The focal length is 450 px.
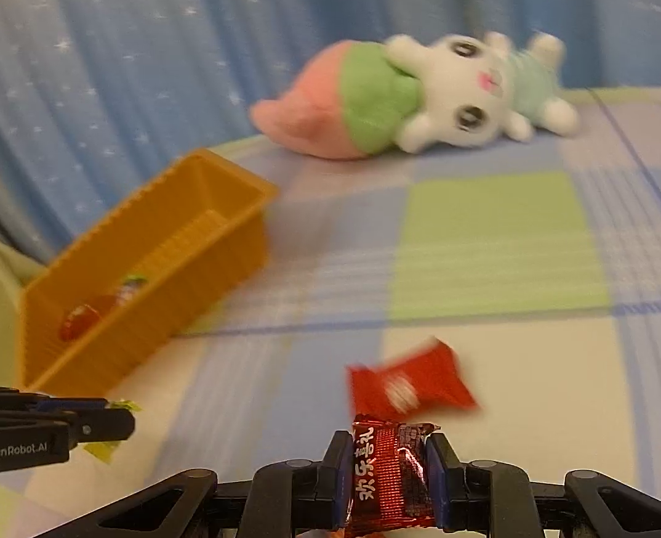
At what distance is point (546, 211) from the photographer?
0.33 m

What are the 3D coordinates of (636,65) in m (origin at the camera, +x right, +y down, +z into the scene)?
(0.408, -0.305, 0.494)

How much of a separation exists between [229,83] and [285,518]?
76.8 cm

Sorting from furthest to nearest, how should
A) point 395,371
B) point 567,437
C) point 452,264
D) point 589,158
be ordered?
point 589,158 → point 452,264 → point 395,371 → point 567,437

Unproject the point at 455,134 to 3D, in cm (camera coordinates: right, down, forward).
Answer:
(12.0, -13.6, 43.5)

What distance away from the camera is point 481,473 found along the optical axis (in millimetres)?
88

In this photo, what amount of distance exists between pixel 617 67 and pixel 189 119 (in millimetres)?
720

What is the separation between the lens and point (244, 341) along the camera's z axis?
13.38 inches

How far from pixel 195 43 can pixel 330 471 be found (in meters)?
0.77

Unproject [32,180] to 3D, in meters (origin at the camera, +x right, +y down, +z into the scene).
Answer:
(-0.776, -0.254, 1.003)

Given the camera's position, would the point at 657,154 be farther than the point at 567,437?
Yes

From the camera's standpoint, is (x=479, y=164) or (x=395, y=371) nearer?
(x=395, y=371)

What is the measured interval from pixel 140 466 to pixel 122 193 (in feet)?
2.66

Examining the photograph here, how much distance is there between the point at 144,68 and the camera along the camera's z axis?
0.76 m

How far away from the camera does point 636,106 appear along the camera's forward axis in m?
0.43

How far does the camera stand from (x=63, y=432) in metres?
0.17

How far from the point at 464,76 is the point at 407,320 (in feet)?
0.85

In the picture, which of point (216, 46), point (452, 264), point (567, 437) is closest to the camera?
point (567, 437)

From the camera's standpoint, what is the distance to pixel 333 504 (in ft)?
0.28

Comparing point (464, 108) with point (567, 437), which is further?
point (464, 108)

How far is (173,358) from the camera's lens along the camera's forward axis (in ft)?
1.17

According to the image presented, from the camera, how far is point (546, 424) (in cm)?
20.5

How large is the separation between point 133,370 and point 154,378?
1.34 inches
